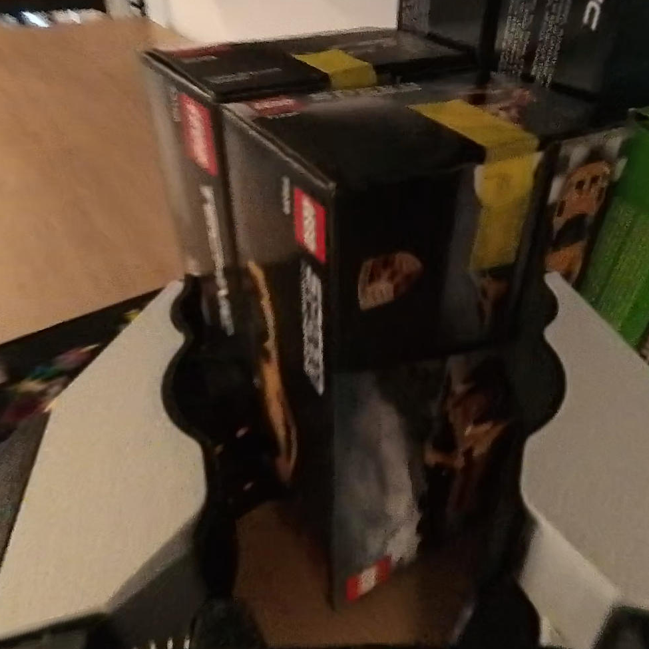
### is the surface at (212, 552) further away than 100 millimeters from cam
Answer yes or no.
no

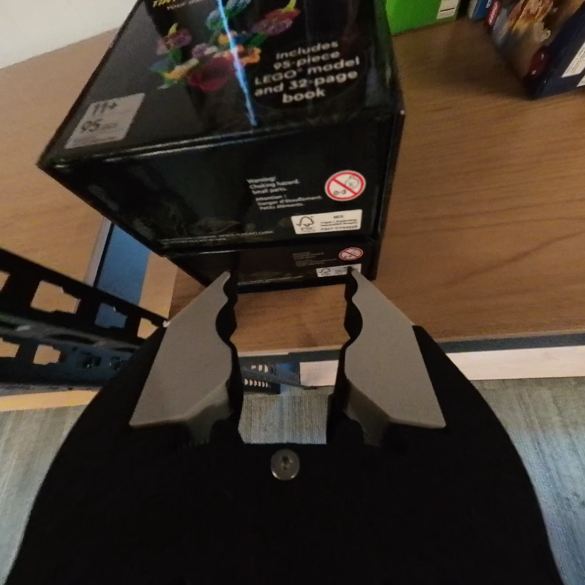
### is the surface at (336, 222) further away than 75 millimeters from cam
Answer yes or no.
yes

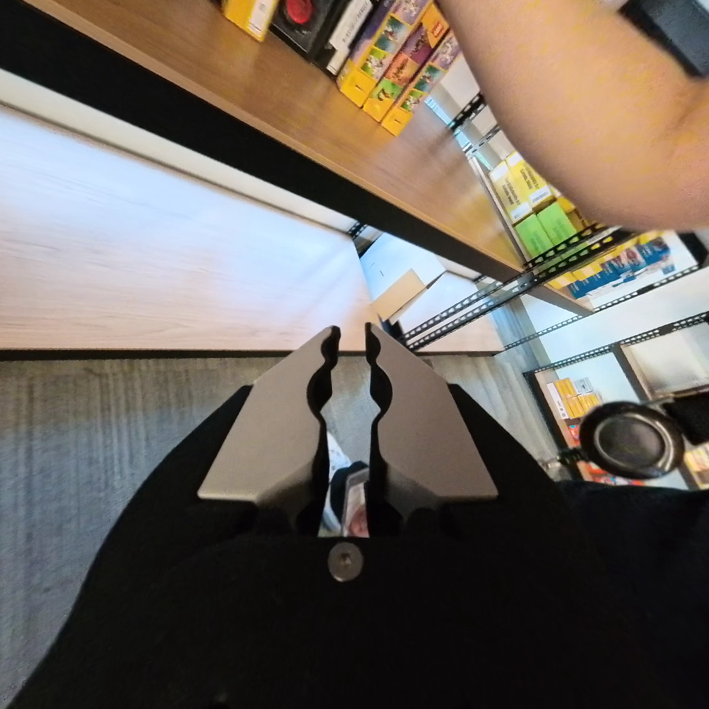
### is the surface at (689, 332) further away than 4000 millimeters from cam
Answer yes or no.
no

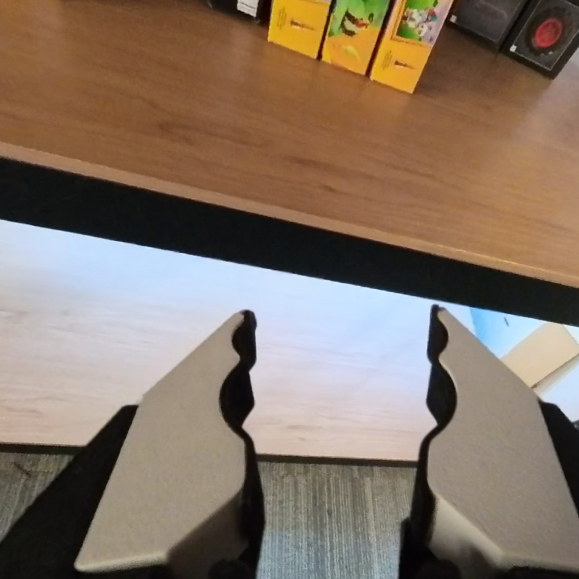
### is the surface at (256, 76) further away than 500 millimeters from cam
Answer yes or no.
no

